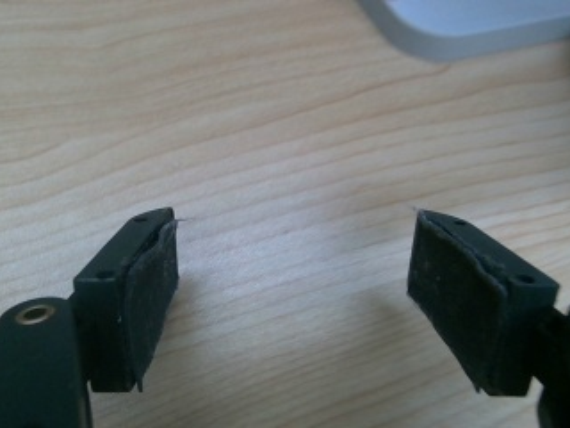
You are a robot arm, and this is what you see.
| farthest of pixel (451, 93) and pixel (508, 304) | pixel (451, 93) |
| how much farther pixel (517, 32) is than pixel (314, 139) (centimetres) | 3.4 |
